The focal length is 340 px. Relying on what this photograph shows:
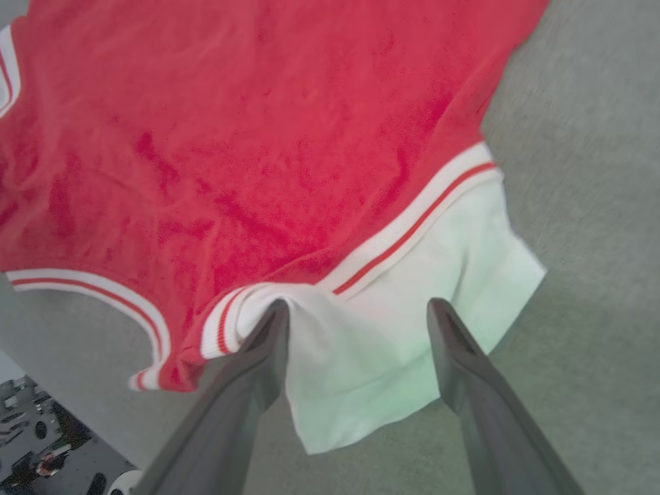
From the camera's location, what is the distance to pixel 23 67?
0.25 meters

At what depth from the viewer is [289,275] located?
0.586 ft

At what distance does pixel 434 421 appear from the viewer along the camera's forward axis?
0.17 meters

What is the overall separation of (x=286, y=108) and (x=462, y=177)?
10.7 cm

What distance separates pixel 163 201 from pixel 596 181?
244 millimetres

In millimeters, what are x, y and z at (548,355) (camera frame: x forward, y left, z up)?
(155, -108, -53)

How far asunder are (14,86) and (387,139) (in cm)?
26.7

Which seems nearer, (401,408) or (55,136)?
(401,408)

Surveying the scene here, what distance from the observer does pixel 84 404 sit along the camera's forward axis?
0.23 m

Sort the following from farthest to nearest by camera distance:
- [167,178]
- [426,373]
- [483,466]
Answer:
[167,178] → [426,373] → [483,466]

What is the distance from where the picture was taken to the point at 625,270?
0.15 metres

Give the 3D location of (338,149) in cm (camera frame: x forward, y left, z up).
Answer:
(18.8, -0.5, 5.3)

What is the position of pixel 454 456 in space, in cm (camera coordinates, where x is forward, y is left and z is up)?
(16.0, -6.3, -10.7)

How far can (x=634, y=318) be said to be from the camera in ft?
0.49

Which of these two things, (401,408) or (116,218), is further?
(116,218)

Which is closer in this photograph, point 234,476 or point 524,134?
point 234,476

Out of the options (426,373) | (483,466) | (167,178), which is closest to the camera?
(483,466)

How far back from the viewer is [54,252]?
23.5 cm

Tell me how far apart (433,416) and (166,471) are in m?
0.14

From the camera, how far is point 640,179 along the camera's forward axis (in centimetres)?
16.2

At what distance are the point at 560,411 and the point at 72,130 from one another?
13.22 inches

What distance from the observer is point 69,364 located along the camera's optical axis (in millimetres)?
237

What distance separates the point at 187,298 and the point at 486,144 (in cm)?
19.0
